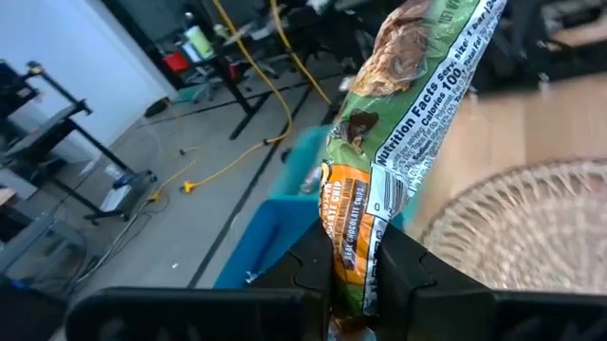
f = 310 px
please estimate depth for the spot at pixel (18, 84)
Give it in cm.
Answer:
approx. 271.1 centimeters
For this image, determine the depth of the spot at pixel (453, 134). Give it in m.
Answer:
approx. 0.544 meters
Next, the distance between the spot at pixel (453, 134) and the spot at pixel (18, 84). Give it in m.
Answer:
approx. 3.635 meters
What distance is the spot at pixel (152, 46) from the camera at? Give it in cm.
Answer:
approx. 482.1 centimeters
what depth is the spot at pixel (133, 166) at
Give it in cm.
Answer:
approx. 387.6 centimeters
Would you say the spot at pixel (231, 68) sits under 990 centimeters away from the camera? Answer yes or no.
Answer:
yes
